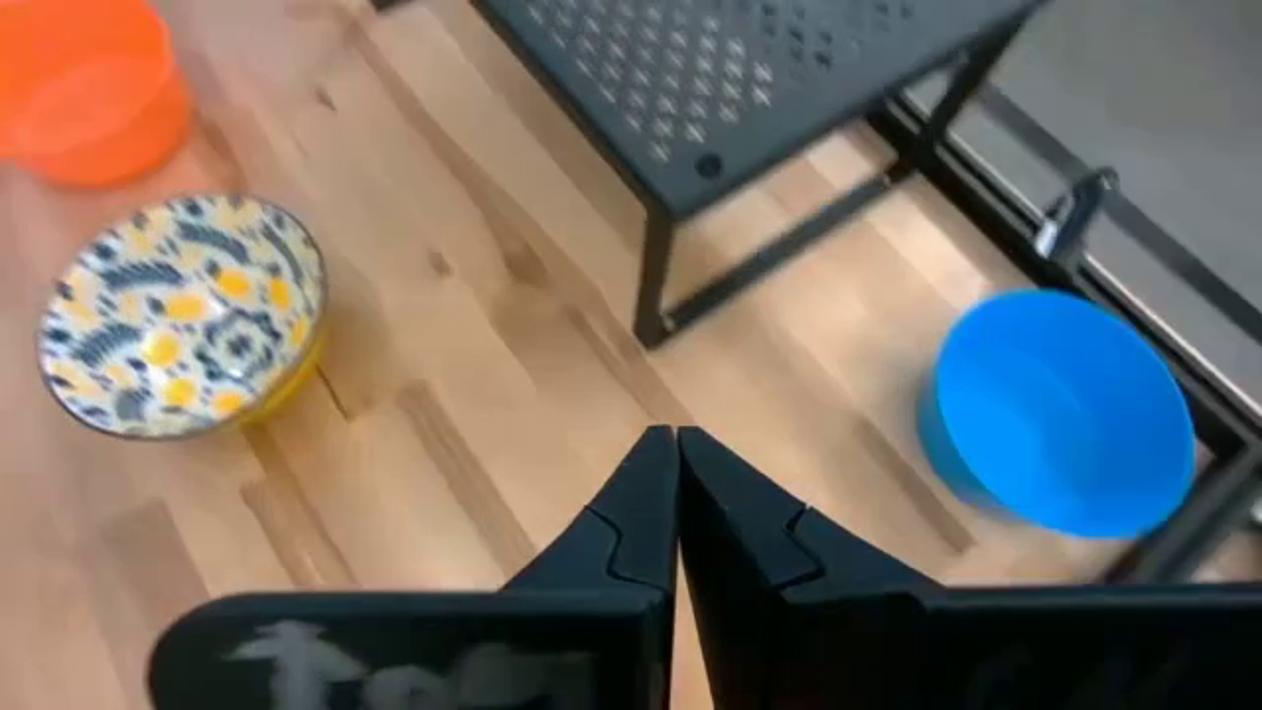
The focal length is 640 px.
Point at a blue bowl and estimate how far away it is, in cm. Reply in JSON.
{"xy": [1057, 440], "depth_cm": 33.6}
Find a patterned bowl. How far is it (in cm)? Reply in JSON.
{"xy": [182, 328], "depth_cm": 32.1}
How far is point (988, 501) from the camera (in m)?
0.305
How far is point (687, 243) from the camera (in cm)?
37.2
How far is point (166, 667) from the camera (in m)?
0.033
